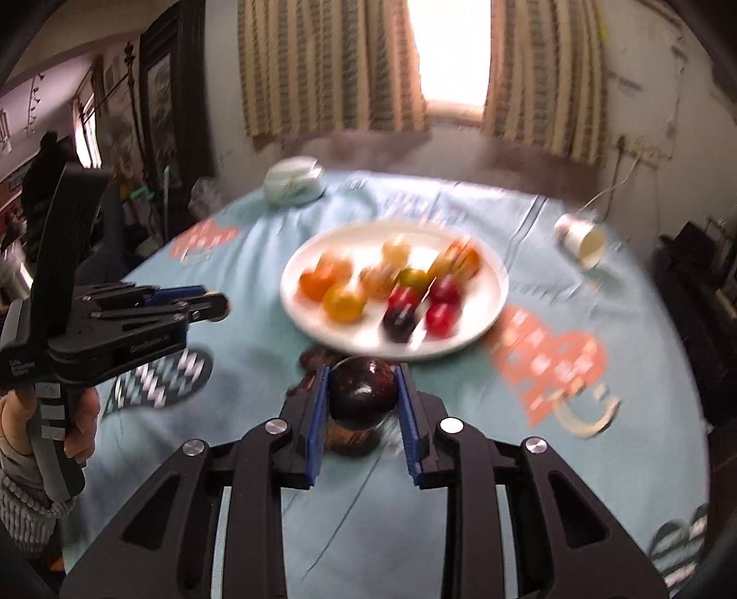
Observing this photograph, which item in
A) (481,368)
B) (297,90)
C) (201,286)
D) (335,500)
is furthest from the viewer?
(297,90)

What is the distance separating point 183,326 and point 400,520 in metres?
0.19

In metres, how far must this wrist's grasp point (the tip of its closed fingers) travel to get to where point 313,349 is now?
0.13

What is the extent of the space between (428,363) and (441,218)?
32.4cm

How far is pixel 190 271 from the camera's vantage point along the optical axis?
39.6 cm

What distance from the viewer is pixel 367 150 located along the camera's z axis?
43.00 inches

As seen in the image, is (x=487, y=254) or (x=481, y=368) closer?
(x=481, y=368)

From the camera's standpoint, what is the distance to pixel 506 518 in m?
0.13

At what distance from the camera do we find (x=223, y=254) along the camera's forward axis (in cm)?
43.2

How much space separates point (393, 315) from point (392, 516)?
16.9 cm

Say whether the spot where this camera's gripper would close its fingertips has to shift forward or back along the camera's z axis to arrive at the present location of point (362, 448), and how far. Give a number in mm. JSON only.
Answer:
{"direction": "forward", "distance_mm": 56}

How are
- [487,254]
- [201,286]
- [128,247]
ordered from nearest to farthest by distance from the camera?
[201,286] < [487,254] < [128,247]

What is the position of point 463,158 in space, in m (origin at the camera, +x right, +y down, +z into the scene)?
(0.385, -0.555, 0.960)

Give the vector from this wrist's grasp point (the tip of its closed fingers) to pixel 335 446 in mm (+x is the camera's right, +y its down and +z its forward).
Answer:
(-22, 66, 53)

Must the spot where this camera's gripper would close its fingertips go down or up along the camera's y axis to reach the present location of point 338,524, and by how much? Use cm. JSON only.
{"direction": "down", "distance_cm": 11.8}

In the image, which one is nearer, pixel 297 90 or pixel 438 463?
pixel 438 463

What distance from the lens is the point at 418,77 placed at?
774 mm

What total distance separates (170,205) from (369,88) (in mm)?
1395

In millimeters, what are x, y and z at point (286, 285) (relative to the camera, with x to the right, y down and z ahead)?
(-86, -17, 301)

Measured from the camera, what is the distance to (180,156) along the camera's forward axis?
1.21 m

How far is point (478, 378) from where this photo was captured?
23.5 cm

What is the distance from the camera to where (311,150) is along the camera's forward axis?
46.23 inches

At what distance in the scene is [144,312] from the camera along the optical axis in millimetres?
122

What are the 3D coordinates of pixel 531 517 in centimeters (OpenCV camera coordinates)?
(3.9, 5.0, 4.2)

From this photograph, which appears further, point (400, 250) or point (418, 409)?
point (400, 250)

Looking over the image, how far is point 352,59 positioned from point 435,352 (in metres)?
1.03

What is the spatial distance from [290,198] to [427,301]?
0.39 metres
